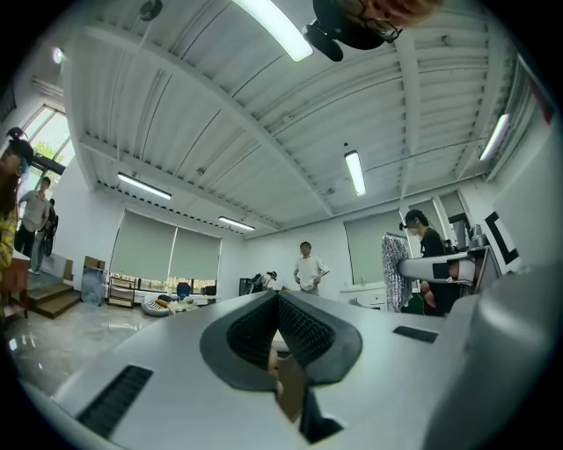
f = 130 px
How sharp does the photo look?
Somewhat soft and low in detail
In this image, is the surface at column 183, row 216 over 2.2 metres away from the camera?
Yep
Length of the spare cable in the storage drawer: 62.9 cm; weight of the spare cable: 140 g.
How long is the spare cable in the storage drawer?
The spare cable is 62.9 cm long.
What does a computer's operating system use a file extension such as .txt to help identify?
The type of file
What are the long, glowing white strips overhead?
They are ceiling lights.
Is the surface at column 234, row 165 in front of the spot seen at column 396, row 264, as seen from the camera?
Nope
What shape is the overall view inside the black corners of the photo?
It is roughly round, like a fisheye view.
